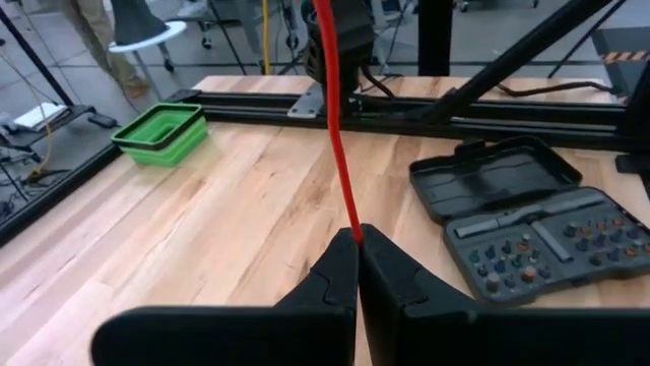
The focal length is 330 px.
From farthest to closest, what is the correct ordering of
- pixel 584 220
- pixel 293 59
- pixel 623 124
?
pixel 293 59 → pixel 623 124 → pixel 584 220

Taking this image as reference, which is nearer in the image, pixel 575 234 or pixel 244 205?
pixel 575 234

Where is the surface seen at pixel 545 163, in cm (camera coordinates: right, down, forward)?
(24.9, -2.6, 37.2)

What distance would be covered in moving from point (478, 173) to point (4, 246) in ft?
2.031

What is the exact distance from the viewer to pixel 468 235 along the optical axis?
30.2 cm

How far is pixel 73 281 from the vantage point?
1.219 feet

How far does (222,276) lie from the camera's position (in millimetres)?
342

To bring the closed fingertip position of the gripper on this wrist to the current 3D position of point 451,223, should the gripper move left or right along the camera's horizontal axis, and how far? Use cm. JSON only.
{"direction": "right", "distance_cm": 11.0}

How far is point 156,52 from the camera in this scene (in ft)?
11.109

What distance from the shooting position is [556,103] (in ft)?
1.413

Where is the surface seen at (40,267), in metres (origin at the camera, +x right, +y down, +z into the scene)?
(-0.352, 0.100, 0.398)

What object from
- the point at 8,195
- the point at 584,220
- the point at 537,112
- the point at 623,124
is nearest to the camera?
the point at 584,220

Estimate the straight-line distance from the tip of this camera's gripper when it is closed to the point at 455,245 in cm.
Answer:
22.0

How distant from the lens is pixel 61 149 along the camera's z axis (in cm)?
234.0

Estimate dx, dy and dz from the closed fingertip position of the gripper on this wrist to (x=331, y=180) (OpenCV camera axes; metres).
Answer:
(-0.005, -0.026, 0.314)

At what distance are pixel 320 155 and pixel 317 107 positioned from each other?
101mm

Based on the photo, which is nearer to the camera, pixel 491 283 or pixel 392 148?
pixel 491 283

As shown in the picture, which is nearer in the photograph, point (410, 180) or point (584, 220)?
point (584, 220)

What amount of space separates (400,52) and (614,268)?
2.542 m

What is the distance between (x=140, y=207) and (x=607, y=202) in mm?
540

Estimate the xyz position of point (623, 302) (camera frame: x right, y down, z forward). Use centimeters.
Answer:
(23.1, 9.1, 25.5)

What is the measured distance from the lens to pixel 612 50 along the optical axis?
1.955 m

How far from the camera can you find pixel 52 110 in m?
2.456

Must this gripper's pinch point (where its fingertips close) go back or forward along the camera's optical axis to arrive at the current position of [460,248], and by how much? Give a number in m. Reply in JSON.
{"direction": "forward", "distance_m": 0.187}

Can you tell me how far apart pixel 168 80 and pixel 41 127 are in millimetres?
1065

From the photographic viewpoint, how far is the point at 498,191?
0.349 meters

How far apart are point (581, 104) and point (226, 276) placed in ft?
1.582
